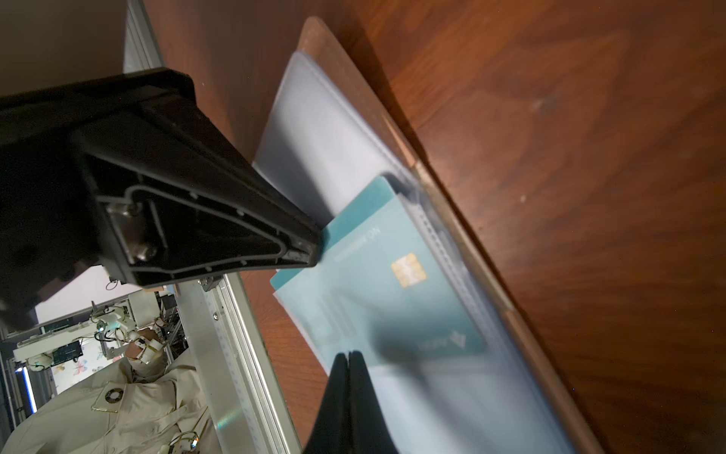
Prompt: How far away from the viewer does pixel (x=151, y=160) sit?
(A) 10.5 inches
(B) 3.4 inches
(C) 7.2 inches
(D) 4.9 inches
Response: (B)

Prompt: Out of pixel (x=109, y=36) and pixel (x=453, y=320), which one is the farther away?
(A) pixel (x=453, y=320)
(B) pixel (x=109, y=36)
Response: (B)

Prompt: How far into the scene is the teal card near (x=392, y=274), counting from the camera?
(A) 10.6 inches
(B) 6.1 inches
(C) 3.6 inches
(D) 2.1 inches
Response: (C)

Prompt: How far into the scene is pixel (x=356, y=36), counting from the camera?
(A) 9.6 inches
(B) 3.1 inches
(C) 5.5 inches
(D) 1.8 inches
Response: (B)

